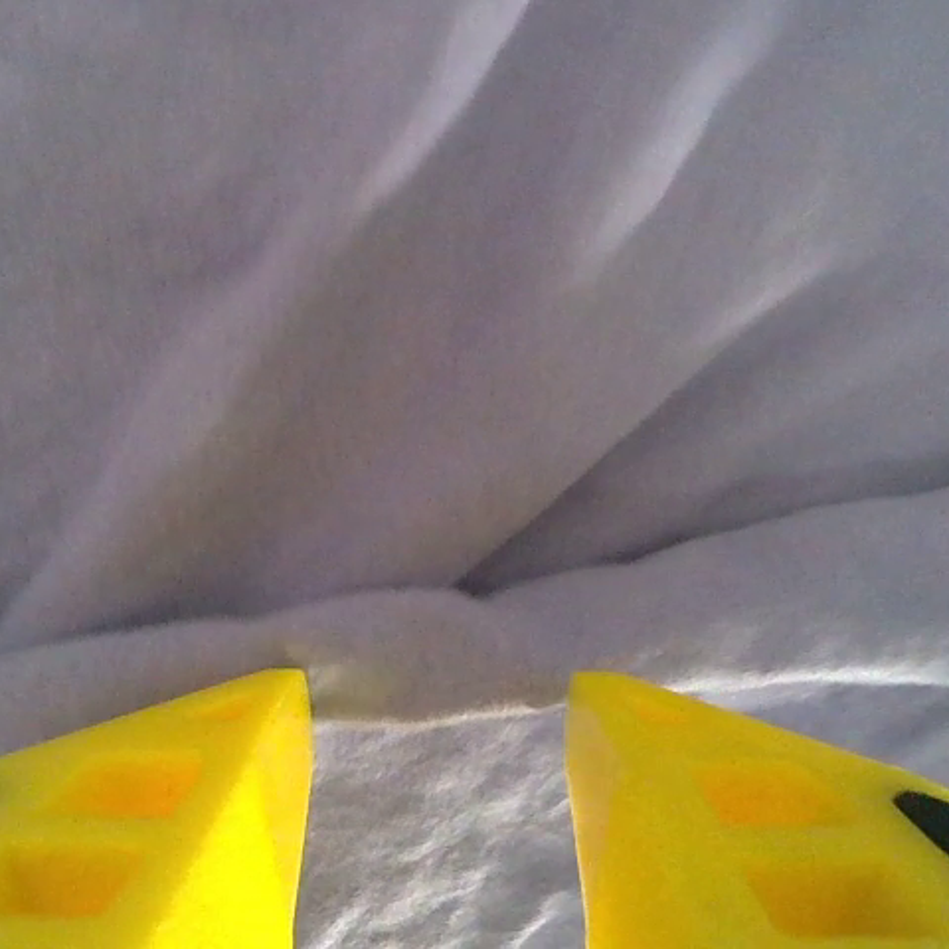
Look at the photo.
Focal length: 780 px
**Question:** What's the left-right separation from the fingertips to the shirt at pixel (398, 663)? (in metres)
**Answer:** 0.005 m to the left.

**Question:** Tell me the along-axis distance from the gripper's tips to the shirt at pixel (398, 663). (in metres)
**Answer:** 0.007 m.

